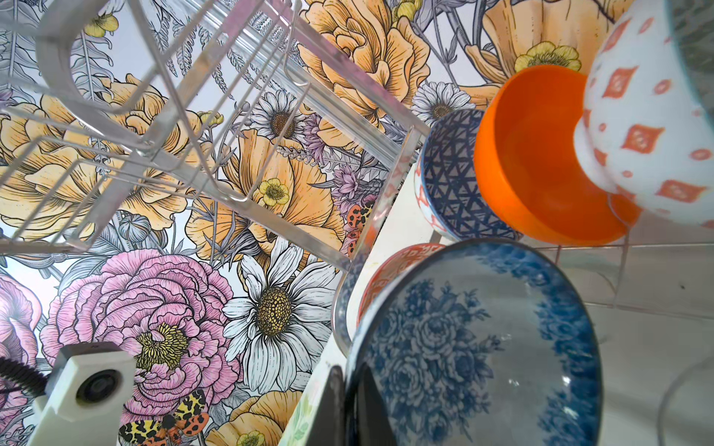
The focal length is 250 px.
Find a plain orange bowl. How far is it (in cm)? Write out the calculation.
Pixel: (541, 214)
Edge pixels: (510, 78), (578, 245)
Span in pixels = sqrt((578 - 510)^2 + (245 - 78)^2) = 180 px
Physical span: about 10.3 cm
Distance = focal length * physical span / span in pixels = 250 * 10.3 / 180 = 14.3 cm
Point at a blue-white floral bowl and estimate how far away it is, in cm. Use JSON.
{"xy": [494, 397], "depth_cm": 12.9}
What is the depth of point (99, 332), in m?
0.47
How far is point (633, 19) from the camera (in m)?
0.10
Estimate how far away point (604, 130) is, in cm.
10.5
